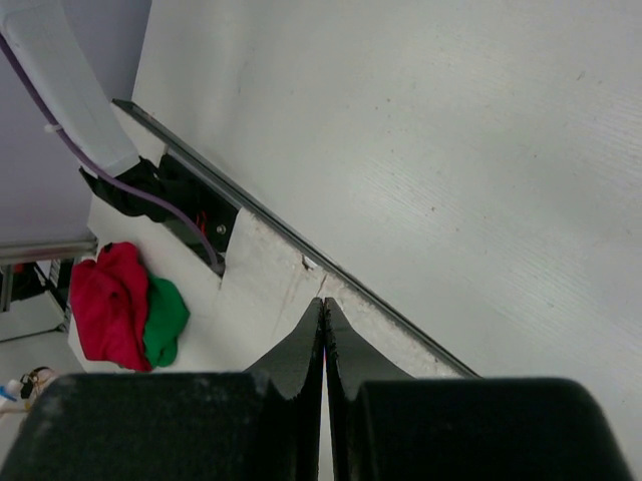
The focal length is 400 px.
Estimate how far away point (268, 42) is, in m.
0.498
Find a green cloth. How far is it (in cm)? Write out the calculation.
Location: (168, 316)
Endpoints: (162, 366), (170, 282)
Size in the image = sqrt((170 - 162)^2 + (366 - 282)^2) = 84 px
Actual size: about 14.8 cm
Depth = focal length * actual size / size in the image = 400 * 14.8 / 84 = 70.5 cm
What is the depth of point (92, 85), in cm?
41.7
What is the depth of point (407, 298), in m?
0.419
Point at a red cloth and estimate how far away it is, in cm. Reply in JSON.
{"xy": [110, 308], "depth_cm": 65.9}
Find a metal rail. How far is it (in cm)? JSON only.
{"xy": [215, 179], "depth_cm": 57.2}
